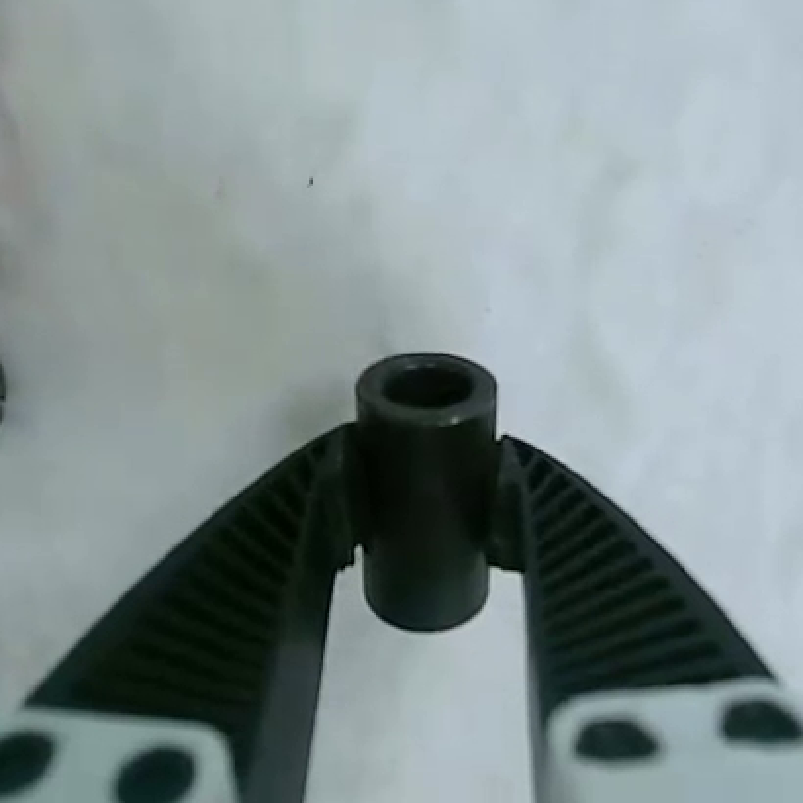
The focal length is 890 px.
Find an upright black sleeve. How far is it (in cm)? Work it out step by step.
Position in the image: (424, 486)
Edges: (426, 353), (438, 629)
Span in pixels = √((438 - 426)² + (629 - 353)²) = 276 px
Real span ≈ 3.9 cm
Depth = focal length · real span / span in pixels = 890 · 3.9 / 276 = 12.6 cm
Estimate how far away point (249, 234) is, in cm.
13.8
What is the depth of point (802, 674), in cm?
15.3
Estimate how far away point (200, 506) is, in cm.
14.7
